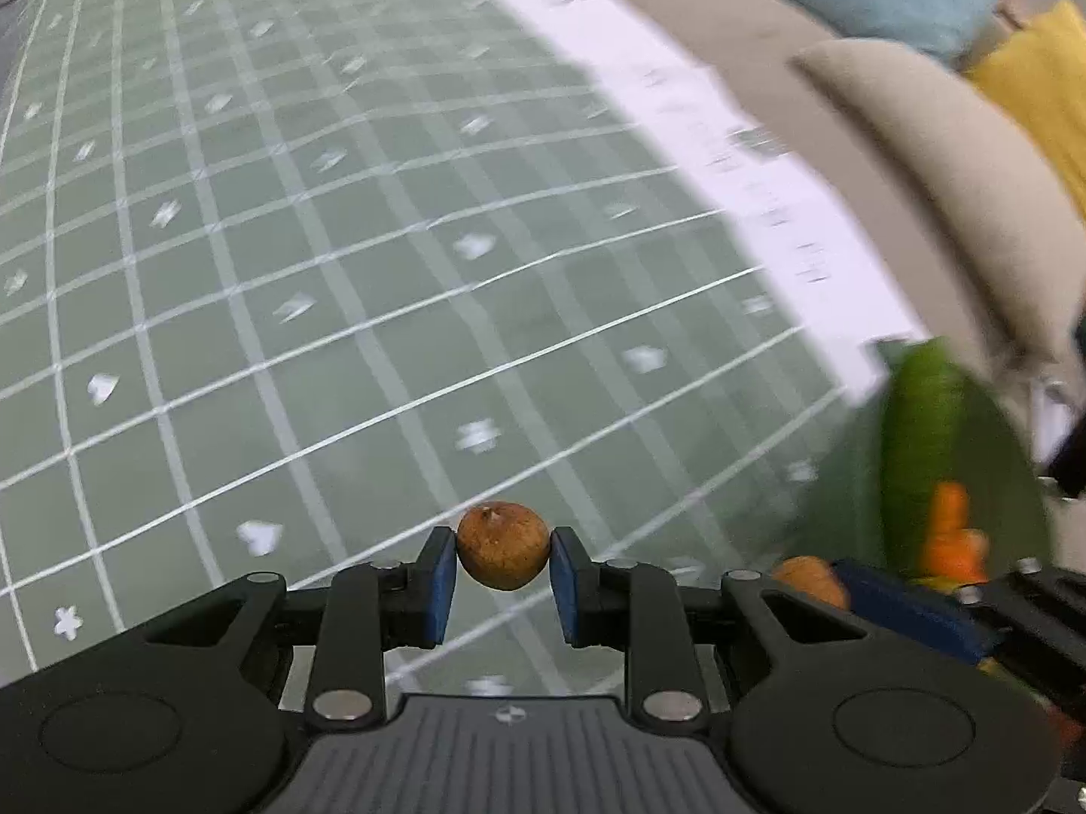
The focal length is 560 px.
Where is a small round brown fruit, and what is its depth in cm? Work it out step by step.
Position in the image: (503, 557)
Endpoints: (493, 589), (512, 503)
Span in pixels = √((512 − 493)² + (589 − 503)²) = 88 px
Physical span ≈ 2.4 cm
Distance from the camera = focal length × physical span / span in pixels = 560 × 2.4 / 88 = 15.3 cm
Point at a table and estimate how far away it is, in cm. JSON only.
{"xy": [326, 297], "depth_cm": 25.3}
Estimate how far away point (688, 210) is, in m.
0.342
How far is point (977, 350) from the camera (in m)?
0.406
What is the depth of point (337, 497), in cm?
21.6
